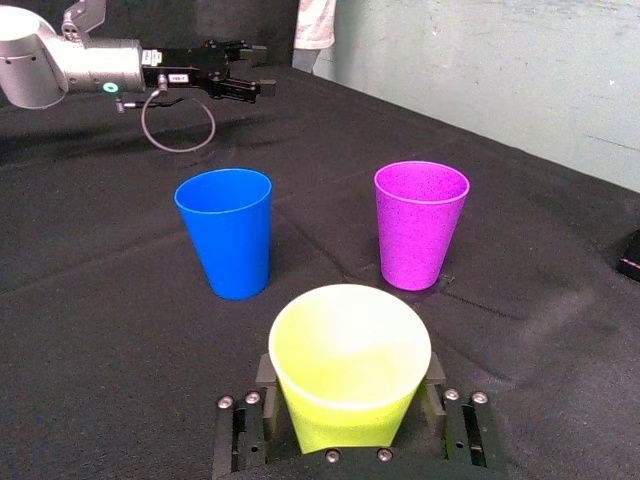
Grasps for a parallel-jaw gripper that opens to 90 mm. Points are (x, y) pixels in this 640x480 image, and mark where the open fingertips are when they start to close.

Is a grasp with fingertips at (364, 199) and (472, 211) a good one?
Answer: Yes

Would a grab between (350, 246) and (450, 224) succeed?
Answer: No

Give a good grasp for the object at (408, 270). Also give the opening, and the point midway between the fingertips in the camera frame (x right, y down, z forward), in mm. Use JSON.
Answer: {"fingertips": [[358, 210], [476, 224]], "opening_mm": 85, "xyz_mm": [67, -21, 287]}

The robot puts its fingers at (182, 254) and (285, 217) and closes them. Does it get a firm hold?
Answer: Yes

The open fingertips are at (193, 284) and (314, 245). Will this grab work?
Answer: No

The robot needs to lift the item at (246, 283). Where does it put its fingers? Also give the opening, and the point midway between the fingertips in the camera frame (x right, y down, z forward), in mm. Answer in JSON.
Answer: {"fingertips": [[168, 237], [289, 217]], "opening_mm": 85, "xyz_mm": [-66, -14, 280]}

